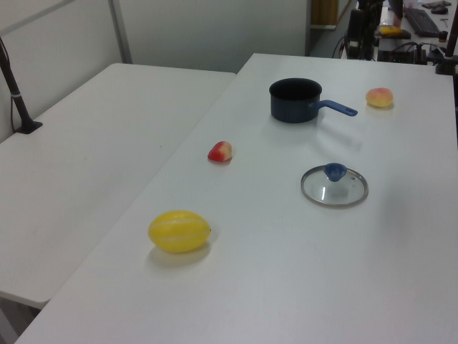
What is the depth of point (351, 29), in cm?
92.6
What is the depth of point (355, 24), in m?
0.91
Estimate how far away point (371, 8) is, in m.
0.94
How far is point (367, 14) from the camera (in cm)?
93.0
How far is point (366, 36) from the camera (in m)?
1.02
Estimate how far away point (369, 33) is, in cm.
101.6
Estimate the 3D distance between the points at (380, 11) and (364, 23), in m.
0.09
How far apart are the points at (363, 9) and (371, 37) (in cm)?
11.1
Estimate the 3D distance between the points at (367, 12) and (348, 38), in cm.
6.6
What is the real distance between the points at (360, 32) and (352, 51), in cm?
4.8
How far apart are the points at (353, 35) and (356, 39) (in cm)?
1.0
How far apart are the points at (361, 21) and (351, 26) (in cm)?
2.3
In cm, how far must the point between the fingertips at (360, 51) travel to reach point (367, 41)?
4.5
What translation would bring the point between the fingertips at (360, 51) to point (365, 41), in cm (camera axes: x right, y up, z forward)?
2.0, 3.1, 2.6
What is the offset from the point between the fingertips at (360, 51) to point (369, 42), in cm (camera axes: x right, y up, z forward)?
2.8, 2.8, 2.2
